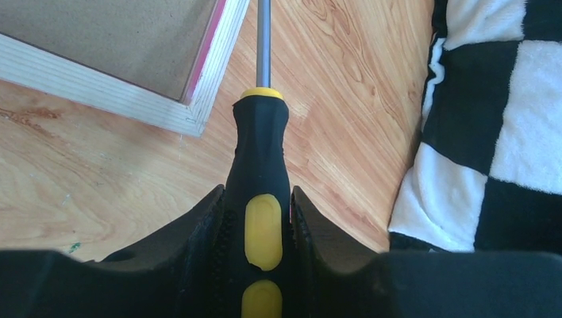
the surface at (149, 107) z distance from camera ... 171 mm
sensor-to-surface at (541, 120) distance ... 339 mm
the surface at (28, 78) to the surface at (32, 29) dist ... 19 mm
